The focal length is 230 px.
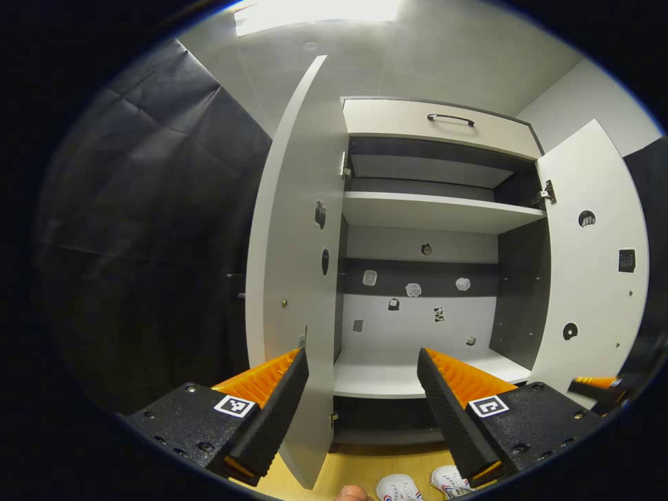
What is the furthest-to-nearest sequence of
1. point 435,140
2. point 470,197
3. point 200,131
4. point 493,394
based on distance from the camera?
point 470,197, point 200,131, point 435,140, point 493,394

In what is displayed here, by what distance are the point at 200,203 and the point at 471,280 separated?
3.132 ft

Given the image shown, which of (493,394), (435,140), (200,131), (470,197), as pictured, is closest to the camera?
(493,394)

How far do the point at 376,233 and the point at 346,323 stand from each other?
35.0 centimetres

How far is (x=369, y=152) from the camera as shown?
54.7 cm

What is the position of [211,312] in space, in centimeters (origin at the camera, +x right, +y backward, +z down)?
(-45.2, -69.8, 24.6)

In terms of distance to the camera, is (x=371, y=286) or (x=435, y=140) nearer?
(x=435, y=140)

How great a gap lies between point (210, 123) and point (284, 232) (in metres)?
0.750

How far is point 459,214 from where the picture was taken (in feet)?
1.616

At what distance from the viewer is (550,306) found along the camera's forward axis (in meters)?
0.318

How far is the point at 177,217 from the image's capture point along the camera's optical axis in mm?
543

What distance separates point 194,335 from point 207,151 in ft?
2.302

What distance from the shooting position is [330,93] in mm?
257

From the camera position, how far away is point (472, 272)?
0.638 meters

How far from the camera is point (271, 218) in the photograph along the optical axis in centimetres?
15.7

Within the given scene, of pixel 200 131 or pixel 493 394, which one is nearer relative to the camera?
pixel 493 394

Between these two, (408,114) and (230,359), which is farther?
(230,359)

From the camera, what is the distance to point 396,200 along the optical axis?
1.484 feet

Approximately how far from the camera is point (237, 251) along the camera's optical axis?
0.883 meters

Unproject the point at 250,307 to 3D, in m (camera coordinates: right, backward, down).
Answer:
(-0.062, -0.150, 0.046)

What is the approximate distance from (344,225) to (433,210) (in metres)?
0.269

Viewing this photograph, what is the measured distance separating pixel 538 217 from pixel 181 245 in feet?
3.309

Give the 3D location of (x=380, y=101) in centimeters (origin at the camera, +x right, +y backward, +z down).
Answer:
(10.7, -46.0, -45.2)
